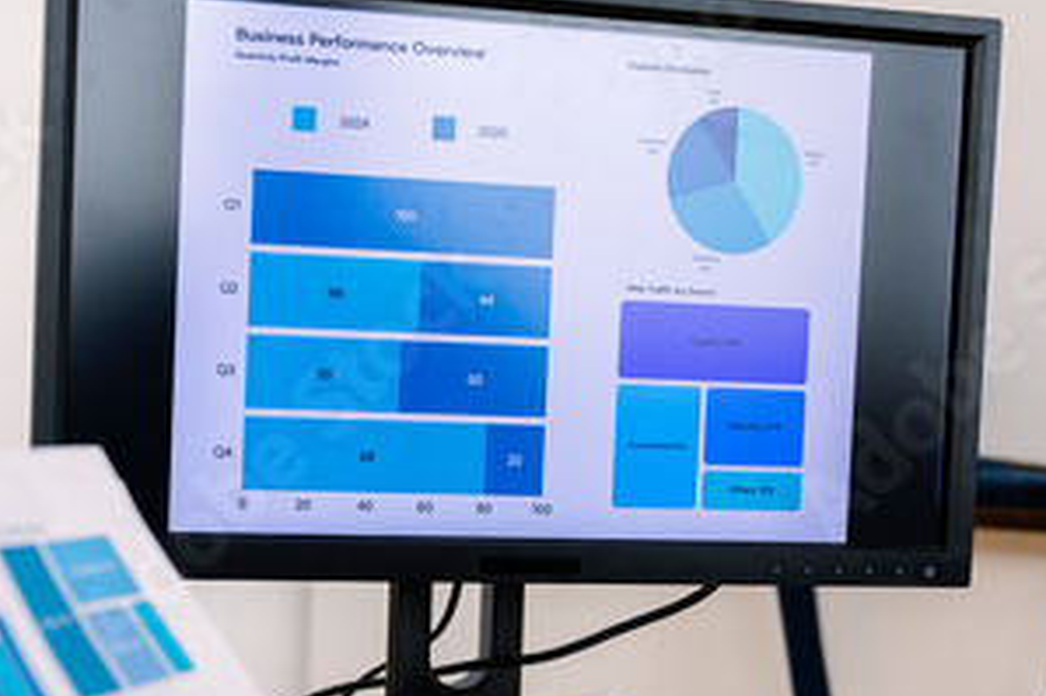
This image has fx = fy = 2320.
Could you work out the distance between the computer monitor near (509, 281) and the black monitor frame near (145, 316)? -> 0.20 m
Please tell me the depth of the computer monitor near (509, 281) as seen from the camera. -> 1.23 m
